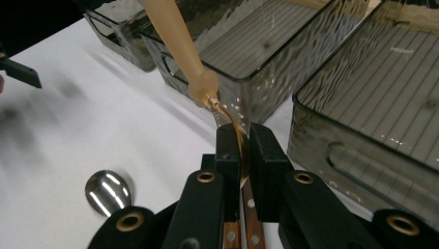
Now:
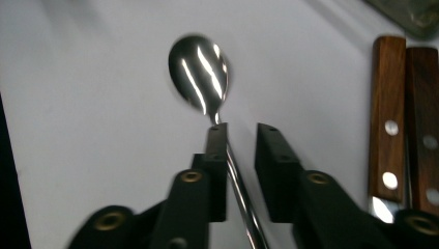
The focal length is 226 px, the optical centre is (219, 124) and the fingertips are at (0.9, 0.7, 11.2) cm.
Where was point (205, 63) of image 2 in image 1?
[109, 190]
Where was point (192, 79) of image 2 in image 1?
[100, 203]
